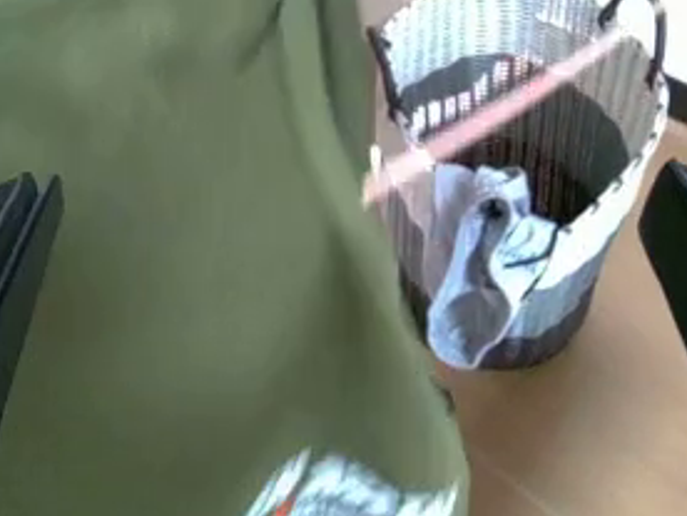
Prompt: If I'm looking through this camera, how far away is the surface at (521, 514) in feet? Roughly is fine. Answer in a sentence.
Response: That's 4 ft.

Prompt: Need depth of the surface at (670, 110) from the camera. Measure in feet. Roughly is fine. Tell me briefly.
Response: Roughly 5 ft.

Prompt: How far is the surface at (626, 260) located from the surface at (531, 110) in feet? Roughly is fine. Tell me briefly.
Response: Approximately 1 ft.

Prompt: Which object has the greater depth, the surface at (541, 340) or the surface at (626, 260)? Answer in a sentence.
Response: I'd go with the surface at (626, 260).

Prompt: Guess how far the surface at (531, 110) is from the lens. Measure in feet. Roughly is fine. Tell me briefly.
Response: About 4 ft.

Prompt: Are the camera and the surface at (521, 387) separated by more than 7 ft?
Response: no

